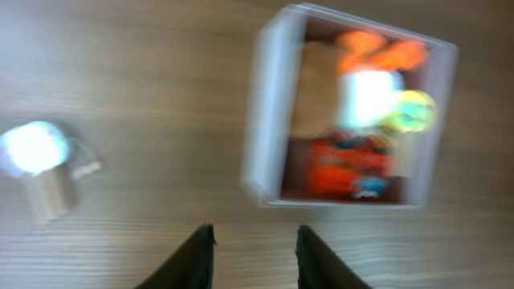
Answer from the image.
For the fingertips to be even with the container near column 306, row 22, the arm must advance 22.7 cm.
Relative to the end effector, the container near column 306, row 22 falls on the right.
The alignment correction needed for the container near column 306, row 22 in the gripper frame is 5.1 cm to the right and 6.8 cm up.
